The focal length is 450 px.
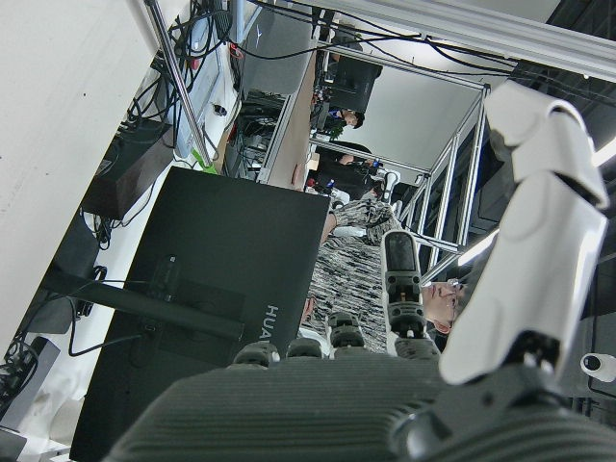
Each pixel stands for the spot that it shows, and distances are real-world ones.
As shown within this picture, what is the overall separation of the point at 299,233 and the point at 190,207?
209 millimetres

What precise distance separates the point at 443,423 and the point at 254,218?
0.715 metres

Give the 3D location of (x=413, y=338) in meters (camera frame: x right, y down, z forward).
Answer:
(0.048, 0.048, 0.206)

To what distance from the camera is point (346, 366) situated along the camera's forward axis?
114 mm

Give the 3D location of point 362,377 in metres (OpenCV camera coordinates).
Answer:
(0.013, 0.035, 0.109)

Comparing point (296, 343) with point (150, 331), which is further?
point (150, 331)

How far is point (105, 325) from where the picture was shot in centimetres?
95.6

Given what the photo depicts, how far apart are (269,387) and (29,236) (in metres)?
0.539

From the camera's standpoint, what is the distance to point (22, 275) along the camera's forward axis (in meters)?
0.541

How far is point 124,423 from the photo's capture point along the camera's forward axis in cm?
72.0

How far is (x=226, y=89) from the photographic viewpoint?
1365 mm

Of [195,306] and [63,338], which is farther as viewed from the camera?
[63,338]

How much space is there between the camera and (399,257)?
9.93 inches

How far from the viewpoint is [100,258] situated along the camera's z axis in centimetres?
87.6

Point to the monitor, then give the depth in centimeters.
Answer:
(193,290), 76.2 centimeters

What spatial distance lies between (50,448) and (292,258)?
2.078 feet

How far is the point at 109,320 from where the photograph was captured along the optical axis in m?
0.970

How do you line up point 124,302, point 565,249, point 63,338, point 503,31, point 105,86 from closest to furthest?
point 565,249, point 105,86, point 124,302, point 503,31, point 63,338
